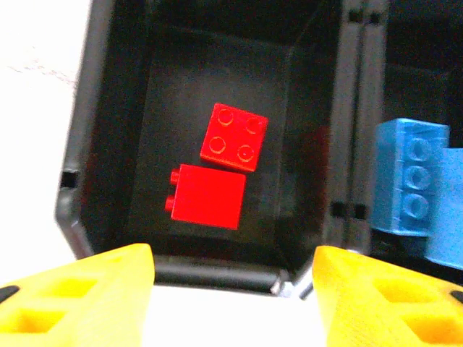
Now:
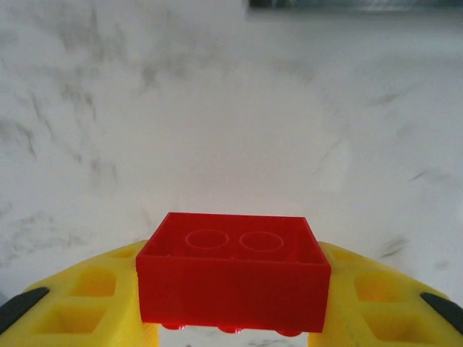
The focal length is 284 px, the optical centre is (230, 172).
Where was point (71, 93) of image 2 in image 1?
out of view
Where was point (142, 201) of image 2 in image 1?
out of view
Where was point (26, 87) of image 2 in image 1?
out of view
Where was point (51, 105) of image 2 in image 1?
out of view
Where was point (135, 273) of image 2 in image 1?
on the gripper
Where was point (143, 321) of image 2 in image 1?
on the gripper
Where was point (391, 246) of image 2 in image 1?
out of view
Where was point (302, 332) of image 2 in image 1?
on the gripper
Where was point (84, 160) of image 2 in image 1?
out of view
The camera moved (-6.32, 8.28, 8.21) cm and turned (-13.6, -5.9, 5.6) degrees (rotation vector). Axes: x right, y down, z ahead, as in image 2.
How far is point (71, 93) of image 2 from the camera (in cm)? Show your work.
Same point in image 1: out of view, so can't triangulate
Estimated depth: about 12.6 cm
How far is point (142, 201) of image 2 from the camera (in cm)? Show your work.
Same point in image 1: out of view, so can't triangulate
Estimated depth: about 13.3 cm
